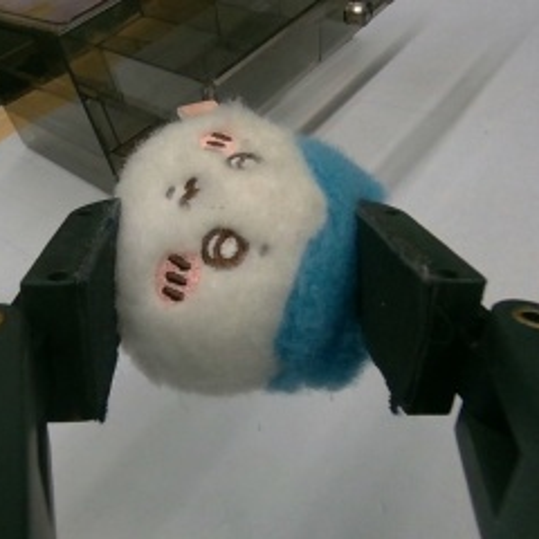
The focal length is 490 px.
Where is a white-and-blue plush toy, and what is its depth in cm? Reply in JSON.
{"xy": [239, 196], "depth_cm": 9.7}
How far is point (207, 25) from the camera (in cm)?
21.9
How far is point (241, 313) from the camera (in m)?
0.095
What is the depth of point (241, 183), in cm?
9.8
